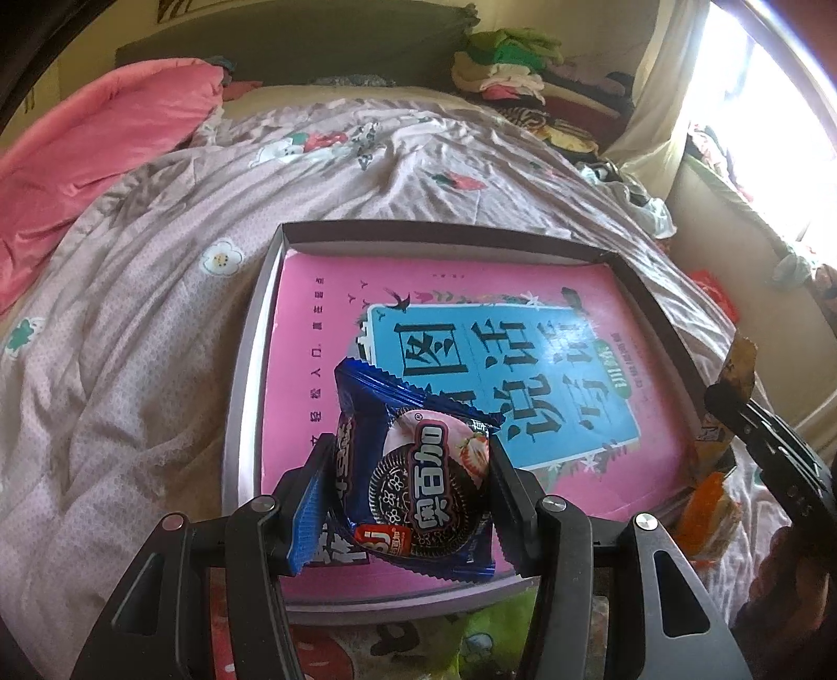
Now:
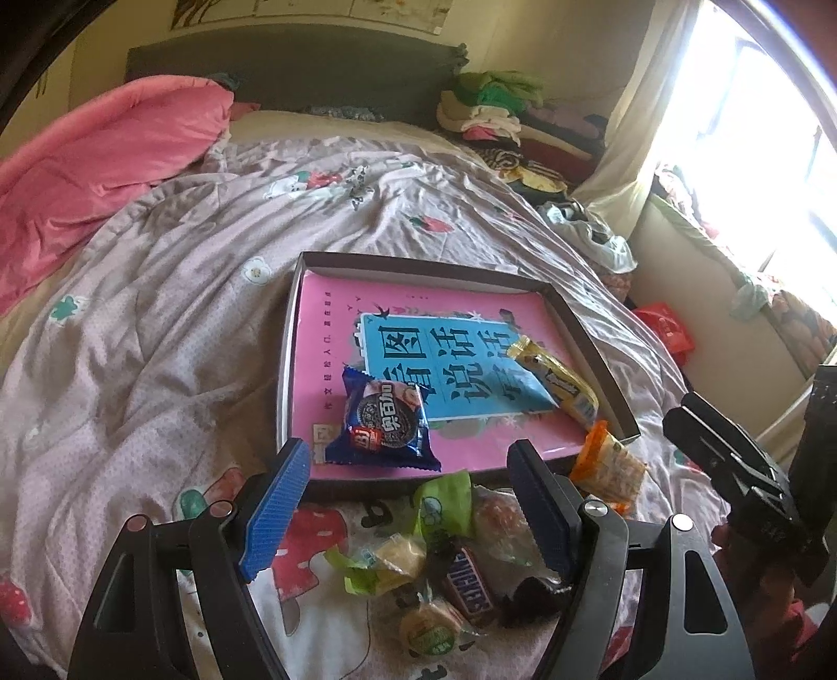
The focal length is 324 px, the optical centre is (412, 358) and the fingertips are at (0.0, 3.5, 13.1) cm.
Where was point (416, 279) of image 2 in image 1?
[446, 250]
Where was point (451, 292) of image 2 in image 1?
[496, 267]
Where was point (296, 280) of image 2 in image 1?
[271, 264]
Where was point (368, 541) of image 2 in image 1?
[382, 669]
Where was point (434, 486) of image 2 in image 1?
[486, 617]
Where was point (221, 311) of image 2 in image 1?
[169, 323]
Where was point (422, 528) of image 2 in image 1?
[460, 666]
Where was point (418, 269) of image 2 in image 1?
[448, 236]
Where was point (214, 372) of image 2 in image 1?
[160, 414]
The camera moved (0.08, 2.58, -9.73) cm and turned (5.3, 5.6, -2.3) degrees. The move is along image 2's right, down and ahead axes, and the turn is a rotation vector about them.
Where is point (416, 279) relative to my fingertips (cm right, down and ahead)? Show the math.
In image 1: (446, 250)
Lens distortion: small
With the camera's turn undone = (446, 250) rotated by (-5.3, -5.6, 2.3) degrees = (417, 284)
Shift in y = 284 − 279 = 5 px, too small to triangulate
Estimated depth ≈ 34.7 cm
Right of the camera ≈ 0.4 cm
Down from the camera ≈ -8.7 cm
From the fingertips = (right, down, depth) − fingertips = (0.4, -8.7, 34.7) − (0.0, 3.5, 13.1) = (0.4, -12.2, 21.6) cm
If I closed now, would that point be between the fingertips? no
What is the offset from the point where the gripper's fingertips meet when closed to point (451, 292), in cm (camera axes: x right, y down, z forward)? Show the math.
In image 1: (496, 267)
Lens distortion: too large to triangulate
Estimated depth ≈ 35.7 cm
Right of the camera ≈ 4.4 cm
Down from the camera ≈ -7.4 cm
From the fingertips = (right, down, depth) − fingertips = (4.4, -7.4, 35.7) − (0.0, 3.5, 13.1) = (4.4, -10.9, 22.6) cm
If I closed now, would that point be between the fingertips? no
